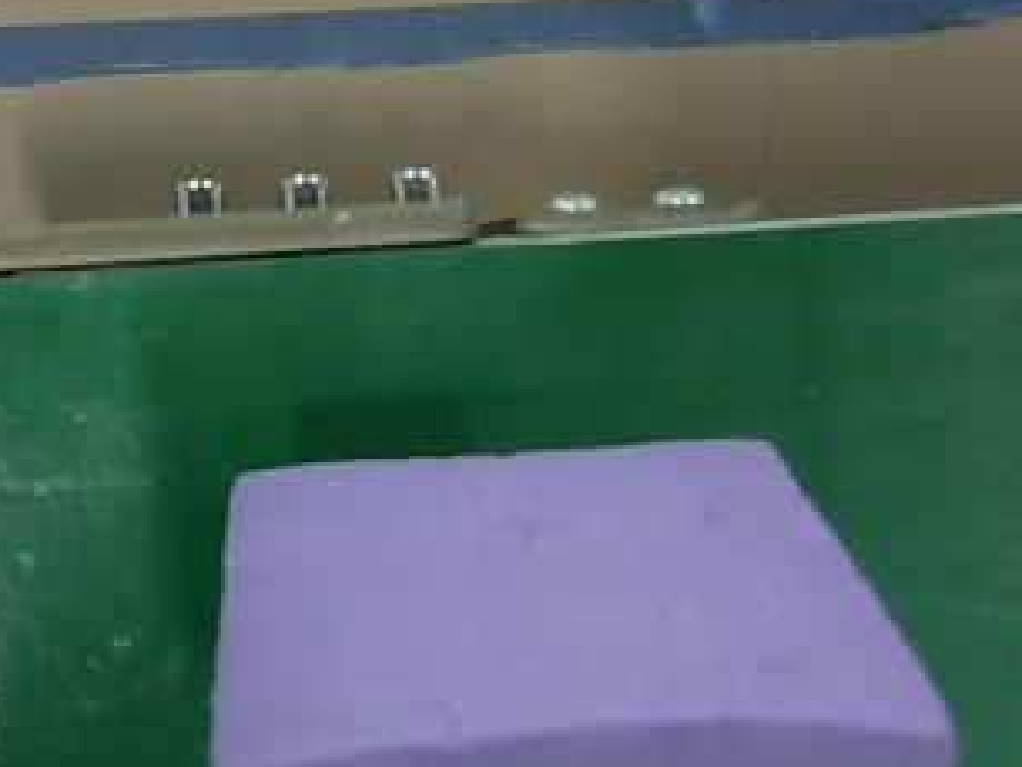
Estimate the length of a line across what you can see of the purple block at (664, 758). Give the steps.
Physical size ≈ 5.6 cm
Edge pixels: (216, 758), (949, 758)
Size in the image = 949 − 216 = 733 px
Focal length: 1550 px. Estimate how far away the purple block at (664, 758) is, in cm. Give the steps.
Depth = focal length × physical size ÷ size in the image = 1550 × 5.6 ÷ 733 = 11.8 cm
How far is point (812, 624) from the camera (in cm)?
12.9
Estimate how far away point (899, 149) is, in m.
0.278
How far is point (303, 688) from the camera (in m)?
0.124
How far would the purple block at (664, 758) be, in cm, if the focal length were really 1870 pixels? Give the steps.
Depth = focal length × physical size ÷ size in the image = 1870 × 5.6 ÷ 733 = 14.3 cm
